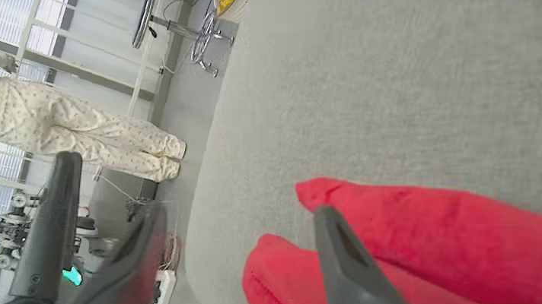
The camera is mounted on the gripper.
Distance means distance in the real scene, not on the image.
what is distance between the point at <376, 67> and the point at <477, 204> 11.8 centimetres
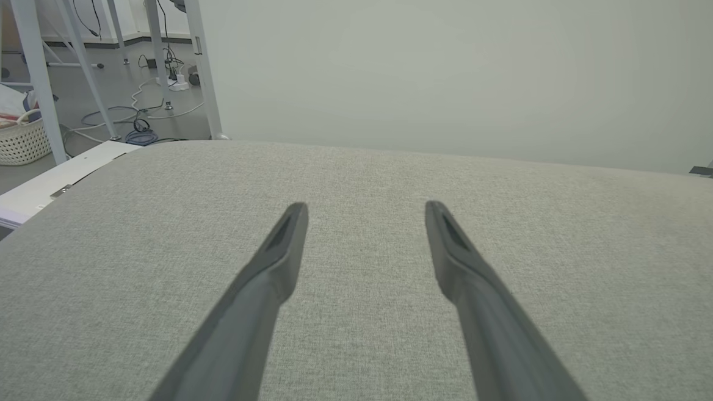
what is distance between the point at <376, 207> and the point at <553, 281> 17.1 centimetres
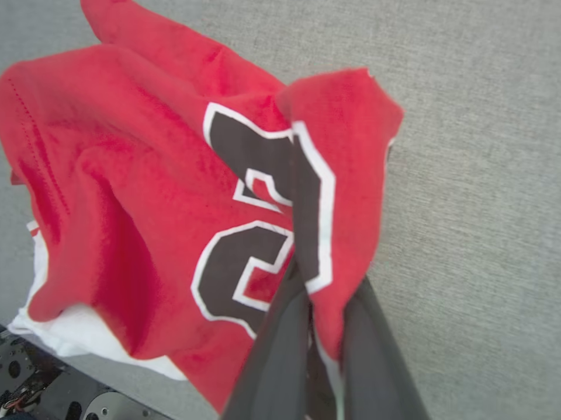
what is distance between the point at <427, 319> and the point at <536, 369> 5.4 centimetres
